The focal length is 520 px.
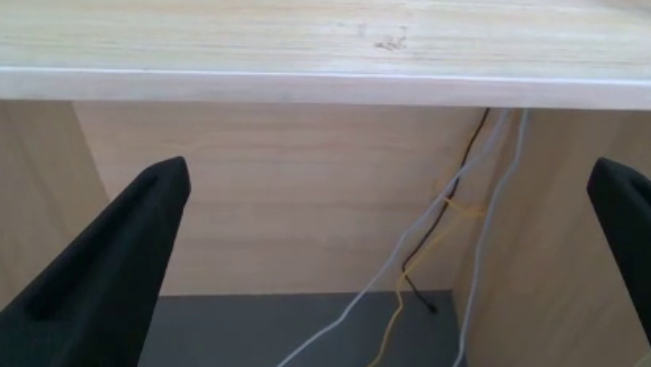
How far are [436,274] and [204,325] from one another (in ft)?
1.827

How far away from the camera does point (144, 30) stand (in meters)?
0.306

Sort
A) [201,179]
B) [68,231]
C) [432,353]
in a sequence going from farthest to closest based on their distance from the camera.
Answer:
[432,353], [201,179], [68,231]

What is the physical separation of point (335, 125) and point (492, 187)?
13.11 inches

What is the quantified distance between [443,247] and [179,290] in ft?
2.050

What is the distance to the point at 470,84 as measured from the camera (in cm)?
28.6

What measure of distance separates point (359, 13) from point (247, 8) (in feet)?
0.225

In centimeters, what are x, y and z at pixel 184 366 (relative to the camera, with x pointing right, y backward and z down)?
(-31.3, -115.0, 40.5)

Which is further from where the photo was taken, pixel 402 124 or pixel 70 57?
pixel 402 124

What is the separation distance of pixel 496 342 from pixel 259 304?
1.821 feet

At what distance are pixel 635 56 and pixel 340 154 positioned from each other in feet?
2.165

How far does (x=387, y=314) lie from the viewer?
4.004ft

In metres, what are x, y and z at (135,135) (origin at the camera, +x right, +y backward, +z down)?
(-0.321, -0.891, -0.079)

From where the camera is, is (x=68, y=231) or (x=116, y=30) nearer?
(x=116, y=30)

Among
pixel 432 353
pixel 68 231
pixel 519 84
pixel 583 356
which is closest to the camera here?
pixel 519 84

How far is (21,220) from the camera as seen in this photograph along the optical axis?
689mm

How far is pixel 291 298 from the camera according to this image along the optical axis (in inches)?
49.38

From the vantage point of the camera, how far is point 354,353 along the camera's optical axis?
1164 mm

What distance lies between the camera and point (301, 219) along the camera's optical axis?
3.480ft

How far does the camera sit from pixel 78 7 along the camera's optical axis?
0.323 meters

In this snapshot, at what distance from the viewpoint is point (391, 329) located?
1195 millimetres

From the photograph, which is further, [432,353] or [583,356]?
[432,353]

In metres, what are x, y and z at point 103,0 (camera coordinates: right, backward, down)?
(-0.137, -0.328, -0.112)
